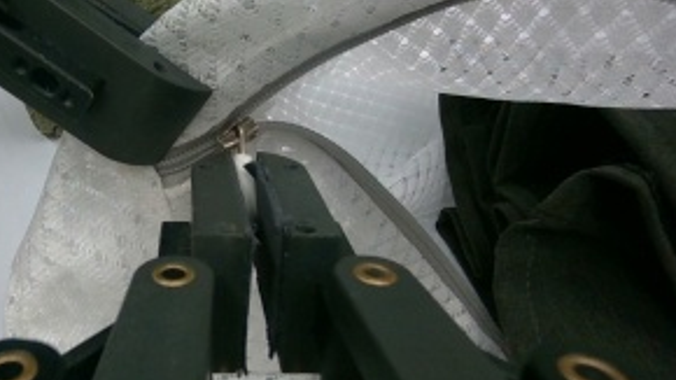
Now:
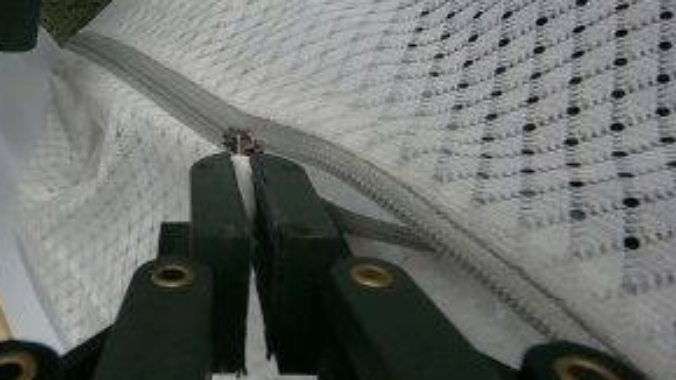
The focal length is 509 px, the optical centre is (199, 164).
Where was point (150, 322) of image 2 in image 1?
on the gripper
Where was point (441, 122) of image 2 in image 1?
hidden
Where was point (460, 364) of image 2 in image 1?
on the gripper
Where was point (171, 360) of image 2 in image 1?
on the gripper
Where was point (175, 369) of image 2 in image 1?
on the gripper
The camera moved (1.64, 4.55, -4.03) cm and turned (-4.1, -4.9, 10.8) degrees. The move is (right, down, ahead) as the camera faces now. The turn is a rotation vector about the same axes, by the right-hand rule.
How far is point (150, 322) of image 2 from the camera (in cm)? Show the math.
In image 1: it moves with the camera, so can't triangulate
Estimated depth: about 6.1 cm
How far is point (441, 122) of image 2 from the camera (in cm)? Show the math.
In image 1: hidden, so can't triangulate
Estimated depth: about 18.4 cm
